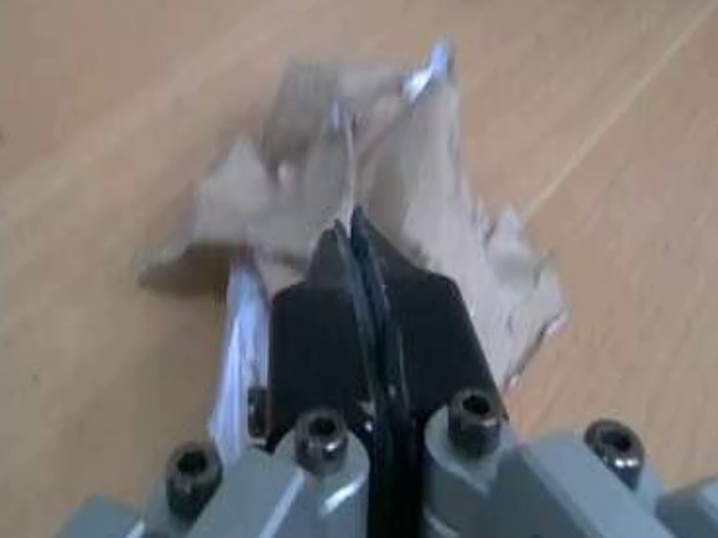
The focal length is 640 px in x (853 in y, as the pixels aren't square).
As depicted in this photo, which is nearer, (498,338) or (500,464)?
(500,464)

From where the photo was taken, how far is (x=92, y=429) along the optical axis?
0.195 metres

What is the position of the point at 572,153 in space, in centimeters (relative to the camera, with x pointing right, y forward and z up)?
(8.4, 26.5, 3.5)

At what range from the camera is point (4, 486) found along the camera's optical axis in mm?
184

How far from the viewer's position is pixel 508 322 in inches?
8.24

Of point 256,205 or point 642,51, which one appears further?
point 642,51

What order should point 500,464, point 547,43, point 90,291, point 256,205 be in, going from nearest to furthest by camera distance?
point 500,464, point 256,205, point 90,291, point 547,43

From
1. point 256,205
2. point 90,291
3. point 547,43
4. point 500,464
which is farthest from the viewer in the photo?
point 547,43

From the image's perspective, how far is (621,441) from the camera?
9.4cm

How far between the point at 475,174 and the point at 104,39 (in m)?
0.178

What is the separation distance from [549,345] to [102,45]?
22.0 cm

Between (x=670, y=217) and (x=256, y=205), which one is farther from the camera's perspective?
(x=670, y=217)

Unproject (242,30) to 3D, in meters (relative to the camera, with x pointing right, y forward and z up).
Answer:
(-0.056, 0.295, 0.085)

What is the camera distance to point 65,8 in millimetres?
300

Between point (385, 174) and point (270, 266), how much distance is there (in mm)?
37

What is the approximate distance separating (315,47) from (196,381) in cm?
13.9

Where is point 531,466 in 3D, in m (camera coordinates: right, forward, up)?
(0.021, 0.080, -0.018)

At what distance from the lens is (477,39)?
0.973 feet

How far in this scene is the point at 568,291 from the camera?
23.2 centimetres

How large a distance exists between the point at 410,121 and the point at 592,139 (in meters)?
0.116

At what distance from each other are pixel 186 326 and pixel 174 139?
0.073 m

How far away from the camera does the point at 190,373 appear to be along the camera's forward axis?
20.7cm

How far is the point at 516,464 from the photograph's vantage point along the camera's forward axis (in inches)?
3.27
